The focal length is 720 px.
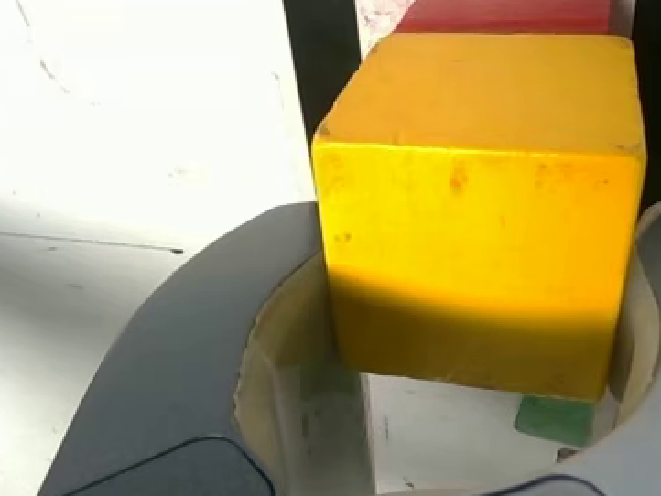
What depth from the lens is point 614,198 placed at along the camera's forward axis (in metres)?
0.084

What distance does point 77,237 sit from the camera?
0.806 ft

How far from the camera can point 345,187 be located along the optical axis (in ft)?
0.311

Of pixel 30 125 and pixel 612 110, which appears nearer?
pixel 612 110

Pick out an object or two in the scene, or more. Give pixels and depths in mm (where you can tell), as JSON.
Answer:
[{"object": "yellow cube", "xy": [480, 209], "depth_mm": 90}, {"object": "green cube", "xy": [559, 420]}, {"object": "red cube", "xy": [509, 6], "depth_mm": 142}]

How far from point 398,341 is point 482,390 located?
0.434 feet

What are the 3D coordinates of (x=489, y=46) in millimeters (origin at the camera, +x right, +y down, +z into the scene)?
(25, -32, 114)

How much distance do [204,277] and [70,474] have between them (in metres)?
0.035

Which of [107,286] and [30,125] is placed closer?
[30,125]

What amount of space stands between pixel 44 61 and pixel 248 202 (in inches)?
2.74

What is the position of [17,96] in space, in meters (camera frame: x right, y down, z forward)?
(-0.094, -0.045, 0.218)

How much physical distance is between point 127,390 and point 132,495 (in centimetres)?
1.6

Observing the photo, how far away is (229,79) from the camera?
0.191 m

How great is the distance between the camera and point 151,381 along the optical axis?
3.36 inches

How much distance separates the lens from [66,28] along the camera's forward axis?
7.82 inches

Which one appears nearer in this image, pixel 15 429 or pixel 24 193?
pixel 24 193

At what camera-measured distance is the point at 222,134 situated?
20.2 cm

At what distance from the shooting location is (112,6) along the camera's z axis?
0.622 ft
